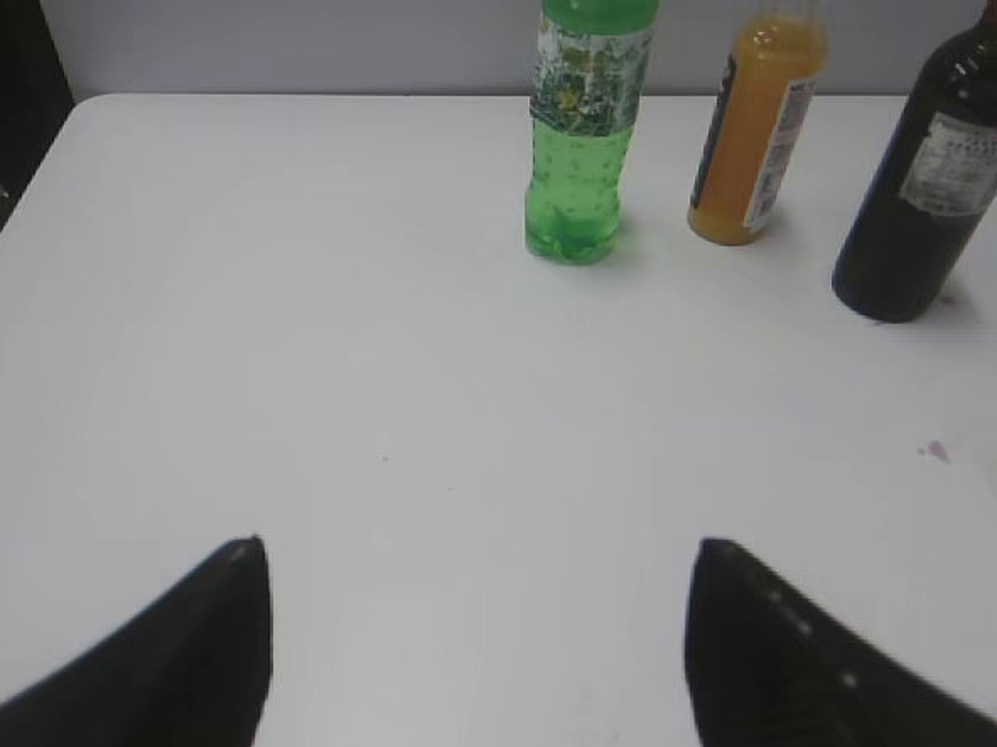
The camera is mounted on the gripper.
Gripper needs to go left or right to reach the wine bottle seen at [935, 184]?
right
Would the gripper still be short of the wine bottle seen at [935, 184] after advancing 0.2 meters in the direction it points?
yes
